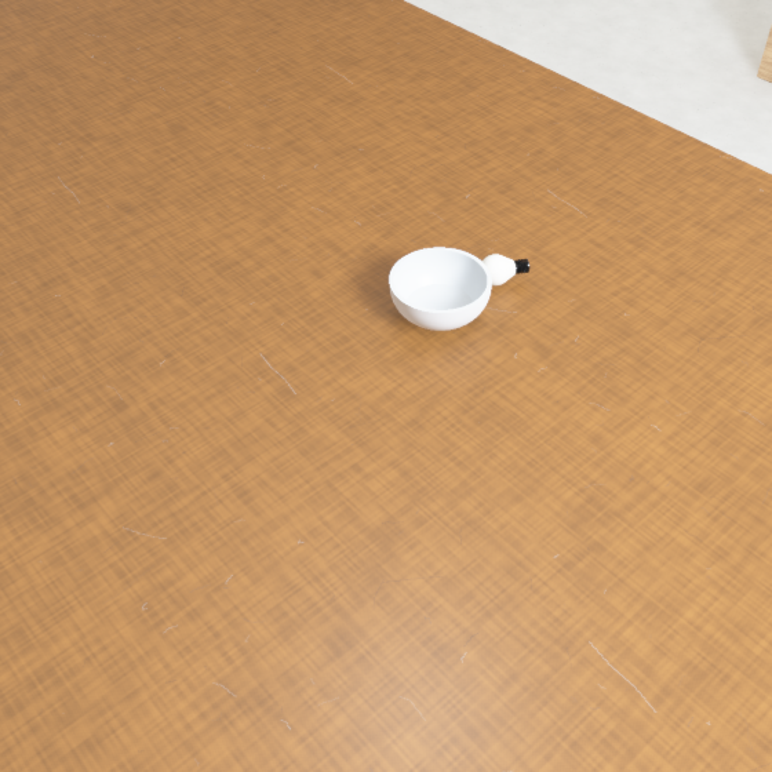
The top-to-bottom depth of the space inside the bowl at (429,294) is 3.0 centimetres.
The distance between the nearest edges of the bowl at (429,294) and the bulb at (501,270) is 0.9 centimetres.
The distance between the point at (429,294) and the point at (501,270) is 6.9 centimetres.
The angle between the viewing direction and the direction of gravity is 44°.
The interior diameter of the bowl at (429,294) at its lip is 8.3 centimetres.
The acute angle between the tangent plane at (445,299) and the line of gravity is 90°.
